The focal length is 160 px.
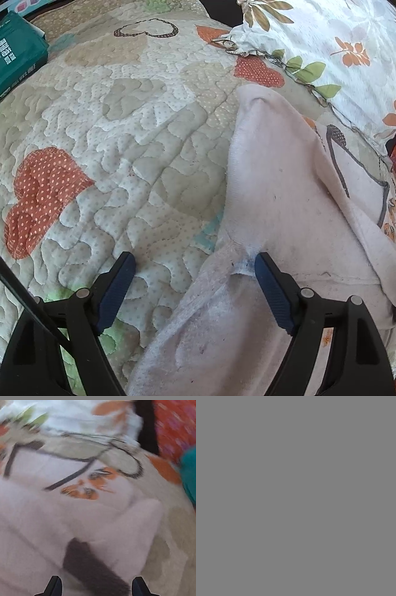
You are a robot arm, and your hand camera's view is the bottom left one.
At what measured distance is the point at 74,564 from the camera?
16.2cm

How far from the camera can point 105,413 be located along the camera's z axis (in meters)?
0.333

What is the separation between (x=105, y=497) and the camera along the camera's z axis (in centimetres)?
24.5

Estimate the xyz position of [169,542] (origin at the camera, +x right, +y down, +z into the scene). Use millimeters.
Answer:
(111, 65, 228)

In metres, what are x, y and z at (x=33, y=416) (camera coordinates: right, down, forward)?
(-0.161, -0.222, 0.361)

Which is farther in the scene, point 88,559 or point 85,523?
point 85,523

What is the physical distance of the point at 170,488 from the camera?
0.314 m

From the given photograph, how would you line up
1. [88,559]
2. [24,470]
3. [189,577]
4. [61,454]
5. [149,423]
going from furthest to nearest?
[149,423] > [61,454] > [24,470] > [189,577] > [88,559]

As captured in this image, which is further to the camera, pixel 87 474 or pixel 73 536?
pixel 87 474

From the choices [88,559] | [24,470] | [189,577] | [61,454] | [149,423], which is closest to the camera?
[88,559]

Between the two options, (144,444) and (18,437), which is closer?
(18,437)

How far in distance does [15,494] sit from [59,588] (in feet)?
0.577

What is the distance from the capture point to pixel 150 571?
192 millimetres

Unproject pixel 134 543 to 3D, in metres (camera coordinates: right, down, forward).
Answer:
(0.042, 0.051, 0.178)

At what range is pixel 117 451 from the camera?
14.01 inches

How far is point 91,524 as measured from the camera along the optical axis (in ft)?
0.679

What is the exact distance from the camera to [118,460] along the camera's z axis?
1.098 ft

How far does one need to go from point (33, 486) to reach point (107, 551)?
15.2cm

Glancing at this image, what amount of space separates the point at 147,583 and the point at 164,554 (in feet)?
0.182

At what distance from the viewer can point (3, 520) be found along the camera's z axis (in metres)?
0.189

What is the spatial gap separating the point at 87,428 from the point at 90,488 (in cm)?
18.5

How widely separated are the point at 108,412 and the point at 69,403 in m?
0.092

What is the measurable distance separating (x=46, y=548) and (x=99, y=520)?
7.8 cm
